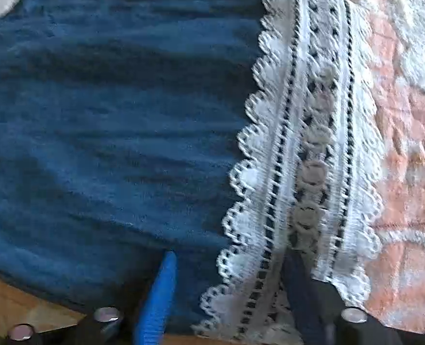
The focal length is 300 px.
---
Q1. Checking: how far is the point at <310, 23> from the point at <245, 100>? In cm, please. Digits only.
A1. 6.4

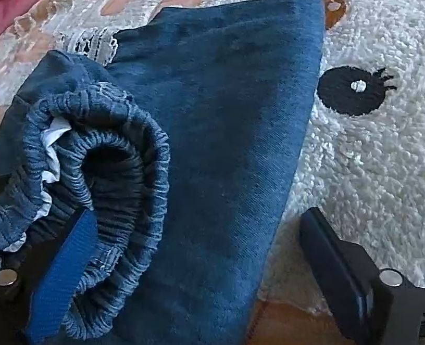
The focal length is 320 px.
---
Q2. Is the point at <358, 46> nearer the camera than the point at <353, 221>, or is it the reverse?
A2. point at <353, 221>

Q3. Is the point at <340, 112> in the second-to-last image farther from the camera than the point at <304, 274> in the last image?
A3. Yes.

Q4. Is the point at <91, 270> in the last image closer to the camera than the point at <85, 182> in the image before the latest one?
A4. Yes.

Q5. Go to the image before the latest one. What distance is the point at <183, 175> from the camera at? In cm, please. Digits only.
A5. 13.6

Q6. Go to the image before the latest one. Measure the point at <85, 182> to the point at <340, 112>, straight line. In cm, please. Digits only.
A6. 13.0

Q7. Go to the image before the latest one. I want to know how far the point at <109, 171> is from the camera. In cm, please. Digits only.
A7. 14.0

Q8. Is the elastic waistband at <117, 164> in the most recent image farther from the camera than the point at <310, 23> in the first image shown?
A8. No.

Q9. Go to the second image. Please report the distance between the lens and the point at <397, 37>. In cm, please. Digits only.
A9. 12.4

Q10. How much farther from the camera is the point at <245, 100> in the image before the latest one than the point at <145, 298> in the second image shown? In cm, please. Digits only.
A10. 3.4

